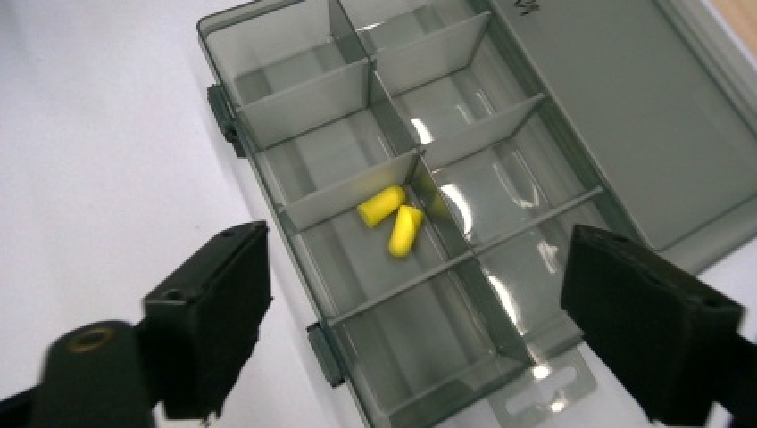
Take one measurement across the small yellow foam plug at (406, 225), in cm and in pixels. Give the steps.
Actual size ≈ 2.4 cm
Edge pixels: (397, 255), (412, 207)
Size in pixels = sqrt((412 - 397)^2 + (255 - 207)^2) = 50 px
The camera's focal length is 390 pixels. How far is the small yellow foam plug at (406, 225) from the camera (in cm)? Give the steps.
Distance = focal length * actual size / size in pixels = 390 * 2.4 / 50 = 18.7 cm
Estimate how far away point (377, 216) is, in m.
0.186
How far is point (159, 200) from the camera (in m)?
0.196
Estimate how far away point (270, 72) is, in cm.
21.5
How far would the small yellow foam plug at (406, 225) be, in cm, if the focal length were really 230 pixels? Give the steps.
Distance = focal length * actual size / size in pixels = 230 * 2.4 / 50 = 11.0 cm
